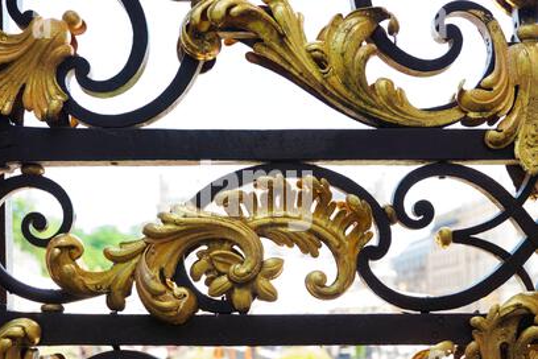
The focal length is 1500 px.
Question: Along the viewing direction, how far away is the gilded acanthus leaf ornament near [226, 248]? In feet, please. Reply in plain English.
Answer: The camera is 6 feet from the gilded acanthus leaf ornament near [226, 248].

Question: How far away from the viewer does the horizontal black iron bar near [230, 144] sit? In feet, please. Reply in plain English.
Answer: The horizontal black iron bar near [230, 144] sits about 6 feet away.

Question: For this image, determine the depth of point [150, 261]. In feet, please. Reply in plain English.
Answer: I'd say 6 feet.

Question: Give me the depth of point [166, 293]. In feet, please. Reply in plain English.
Answer: Point [166, 293] sits about 6 feet away.

Question: Looking at this photo, what's the depth of point [350, 240]? In feet, please. Reply in plain English.
Answer: Approximately 6 feet.

Question: Guess how far point [328, 333] is from the lens. In feet, please. Reply in plain English.
Answer: About 6 feet.

